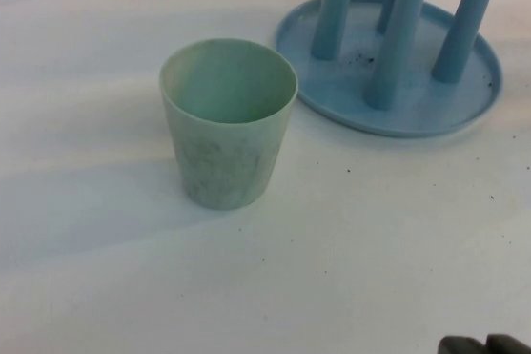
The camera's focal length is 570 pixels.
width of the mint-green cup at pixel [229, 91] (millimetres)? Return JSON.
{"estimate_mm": 72}

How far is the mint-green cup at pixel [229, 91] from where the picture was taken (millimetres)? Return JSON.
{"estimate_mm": 379}

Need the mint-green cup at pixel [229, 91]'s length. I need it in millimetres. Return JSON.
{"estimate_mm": 103}

